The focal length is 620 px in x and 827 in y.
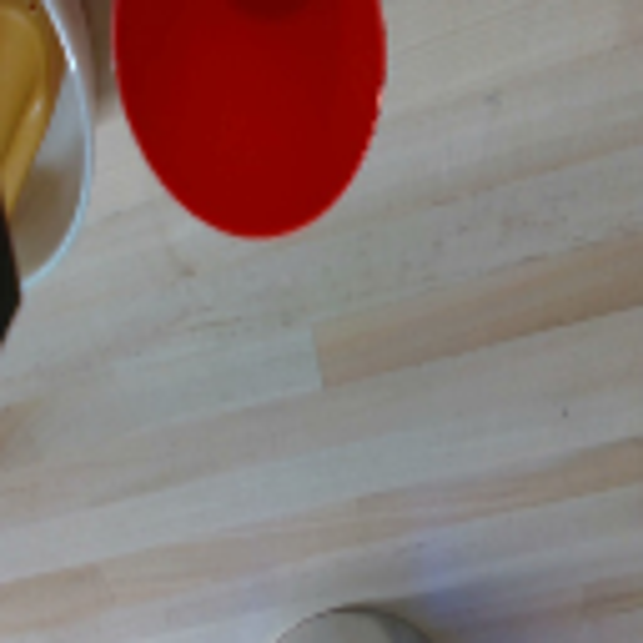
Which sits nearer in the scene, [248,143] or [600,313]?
[248,143]

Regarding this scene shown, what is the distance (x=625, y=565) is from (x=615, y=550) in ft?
0.05

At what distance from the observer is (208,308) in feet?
1.03

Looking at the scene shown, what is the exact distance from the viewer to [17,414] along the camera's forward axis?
0.35 meters

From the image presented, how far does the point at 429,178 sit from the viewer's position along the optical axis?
0.28 m

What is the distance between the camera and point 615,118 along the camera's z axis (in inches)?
10.60

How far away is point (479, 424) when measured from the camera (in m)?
0.36

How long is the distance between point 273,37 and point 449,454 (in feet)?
0.71

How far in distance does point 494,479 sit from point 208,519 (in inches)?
7.03

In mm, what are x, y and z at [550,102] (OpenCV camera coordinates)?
(97, -69, 266)

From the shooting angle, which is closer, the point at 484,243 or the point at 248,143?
the point at 248,143

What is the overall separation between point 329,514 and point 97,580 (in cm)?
16.1

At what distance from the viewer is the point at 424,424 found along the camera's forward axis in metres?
0.36

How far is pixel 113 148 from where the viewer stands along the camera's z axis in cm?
27.2

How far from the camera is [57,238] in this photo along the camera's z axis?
238 mm

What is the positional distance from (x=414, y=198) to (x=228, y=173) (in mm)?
114

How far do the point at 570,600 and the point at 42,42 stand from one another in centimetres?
41.1

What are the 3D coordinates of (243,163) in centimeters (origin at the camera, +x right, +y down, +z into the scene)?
(-2.6, -3.8, 20.3)

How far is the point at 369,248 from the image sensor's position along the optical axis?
29.9cm

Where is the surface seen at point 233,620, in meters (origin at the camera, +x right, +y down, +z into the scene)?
(-0.063, 0.160, 0.443)
